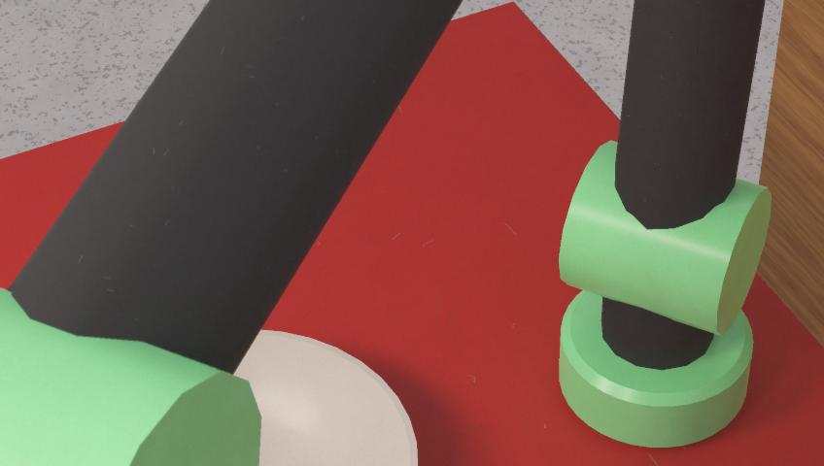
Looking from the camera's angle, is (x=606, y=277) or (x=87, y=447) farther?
(x=606, y=277)

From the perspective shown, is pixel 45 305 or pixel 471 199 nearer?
pixel 45 305

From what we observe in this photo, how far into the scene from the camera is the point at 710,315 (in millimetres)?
771

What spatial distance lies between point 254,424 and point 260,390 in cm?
44.8

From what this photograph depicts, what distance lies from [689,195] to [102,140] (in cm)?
36.8

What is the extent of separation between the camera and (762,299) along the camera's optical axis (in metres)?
0.900

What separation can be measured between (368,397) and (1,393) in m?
0.465

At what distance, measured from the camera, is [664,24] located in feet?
2.349

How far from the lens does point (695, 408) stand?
2.669 feet

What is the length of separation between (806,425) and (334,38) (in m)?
0.485

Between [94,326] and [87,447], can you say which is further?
[94,326]

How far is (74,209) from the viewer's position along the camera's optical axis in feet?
1.305

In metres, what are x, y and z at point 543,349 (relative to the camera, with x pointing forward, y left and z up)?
(0.879, -0.062, -0.054)

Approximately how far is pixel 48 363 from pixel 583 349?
0.488 metres

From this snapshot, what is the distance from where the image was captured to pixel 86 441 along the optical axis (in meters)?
0.352

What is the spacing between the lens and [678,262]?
2.512 ft

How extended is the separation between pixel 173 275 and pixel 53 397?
4.0 centimetres

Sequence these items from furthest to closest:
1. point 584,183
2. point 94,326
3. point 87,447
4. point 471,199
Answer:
1. point 471,199
2. point 584,183
3. point 94,326
4. point 87,447

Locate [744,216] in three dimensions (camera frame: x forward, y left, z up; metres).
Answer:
(0.762, -0.135, 0.007)

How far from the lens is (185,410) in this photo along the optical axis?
1.189ft

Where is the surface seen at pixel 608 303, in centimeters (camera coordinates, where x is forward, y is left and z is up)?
(81.6, -8.5, -3.1)

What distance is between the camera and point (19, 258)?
93.2cm

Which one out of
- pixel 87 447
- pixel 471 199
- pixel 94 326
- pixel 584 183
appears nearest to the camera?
pixel 87 447
